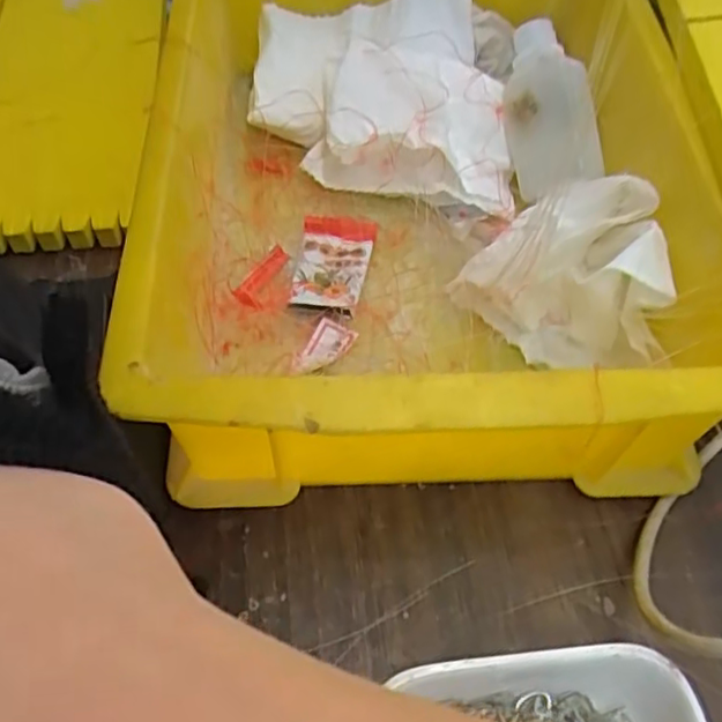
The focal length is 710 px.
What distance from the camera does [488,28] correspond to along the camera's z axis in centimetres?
32.1

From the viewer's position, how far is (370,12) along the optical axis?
0.325 metres

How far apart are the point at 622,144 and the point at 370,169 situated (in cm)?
9.7

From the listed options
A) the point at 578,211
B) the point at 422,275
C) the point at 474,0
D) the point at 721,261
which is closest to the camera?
the point at 721,261

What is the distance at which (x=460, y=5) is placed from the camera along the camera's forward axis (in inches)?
12.43

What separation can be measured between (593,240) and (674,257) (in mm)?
26

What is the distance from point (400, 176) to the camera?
0.948 ft

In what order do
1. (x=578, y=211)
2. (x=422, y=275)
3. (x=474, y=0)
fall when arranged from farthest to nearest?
1. (x=474, y=0)
2. (x=422, y=275)
3. (x=578, y=211)

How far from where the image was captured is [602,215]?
0.763 feet

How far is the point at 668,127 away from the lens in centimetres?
23.5

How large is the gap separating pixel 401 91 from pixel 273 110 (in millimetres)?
56

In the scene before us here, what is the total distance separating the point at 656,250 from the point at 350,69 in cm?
15.3

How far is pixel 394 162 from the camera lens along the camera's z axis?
28.6 centimetres

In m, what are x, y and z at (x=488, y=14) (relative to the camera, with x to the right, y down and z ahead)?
(0.058, -0.158, 0.320)

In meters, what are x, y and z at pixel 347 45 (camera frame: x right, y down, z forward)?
(-0.006, -0.133, 0.296)

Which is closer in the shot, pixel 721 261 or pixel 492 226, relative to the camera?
pixel 721 261

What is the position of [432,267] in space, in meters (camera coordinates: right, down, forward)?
(0.028, -0.037, 0.276)

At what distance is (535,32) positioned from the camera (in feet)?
0.933

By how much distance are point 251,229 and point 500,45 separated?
14.6cm

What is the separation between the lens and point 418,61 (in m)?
0.298

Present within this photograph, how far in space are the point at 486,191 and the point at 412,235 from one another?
40mm

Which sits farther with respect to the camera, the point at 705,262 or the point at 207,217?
the point at 207,217

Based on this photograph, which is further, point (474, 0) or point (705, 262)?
point (474, 0)
